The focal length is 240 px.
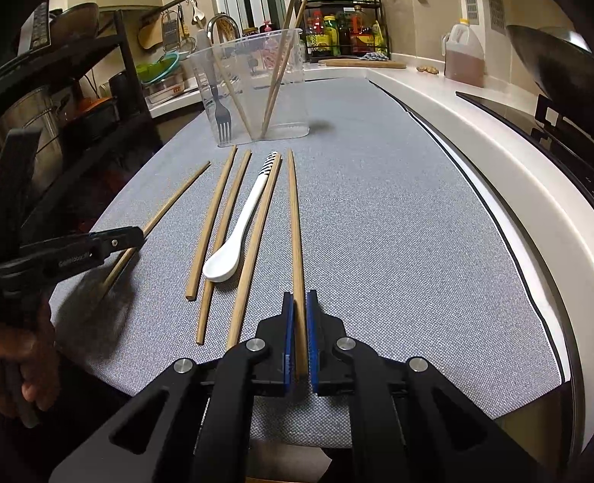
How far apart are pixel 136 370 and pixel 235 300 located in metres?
0.09

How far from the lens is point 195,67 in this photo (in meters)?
0.23

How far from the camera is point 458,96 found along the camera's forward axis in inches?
10.97

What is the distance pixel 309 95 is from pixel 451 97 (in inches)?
12.73

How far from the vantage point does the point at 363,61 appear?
63.3 cm

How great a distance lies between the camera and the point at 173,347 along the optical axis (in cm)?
11.7

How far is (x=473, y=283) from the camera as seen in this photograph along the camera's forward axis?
0.12 meters

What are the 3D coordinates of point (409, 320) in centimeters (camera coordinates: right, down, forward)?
(6.1, 4.3, 11.2)

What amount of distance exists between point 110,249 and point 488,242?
29.1 cm

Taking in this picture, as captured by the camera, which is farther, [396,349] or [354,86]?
[354,86]

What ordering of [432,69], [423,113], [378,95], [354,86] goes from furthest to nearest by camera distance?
1. [432,69]
2. [354,86]
3. [378,95]
4. [423,113]

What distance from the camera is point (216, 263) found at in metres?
0.14

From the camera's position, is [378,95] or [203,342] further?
[378,95]

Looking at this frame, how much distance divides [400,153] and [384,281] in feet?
0.56

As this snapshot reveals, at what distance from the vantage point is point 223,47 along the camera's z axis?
20.4cm

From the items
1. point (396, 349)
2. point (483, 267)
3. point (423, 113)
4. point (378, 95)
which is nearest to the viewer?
point (396, 349)

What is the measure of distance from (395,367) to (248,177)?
218 millimetres

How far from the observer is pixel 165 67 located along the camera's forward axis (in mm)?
807

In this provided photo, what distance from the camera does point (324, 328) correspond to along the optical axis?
3.59 inches

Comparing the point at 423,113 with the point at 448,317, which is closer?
the point at 448,317

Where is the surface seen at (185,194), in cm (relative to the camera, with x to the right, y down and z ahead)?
(-12.4, -5.2, 23.5)

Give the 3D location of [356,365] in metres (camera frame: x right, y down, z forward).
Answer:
(0.019, 0.041, 0.067)

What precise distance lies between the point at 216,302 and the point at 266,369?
7.8 cm
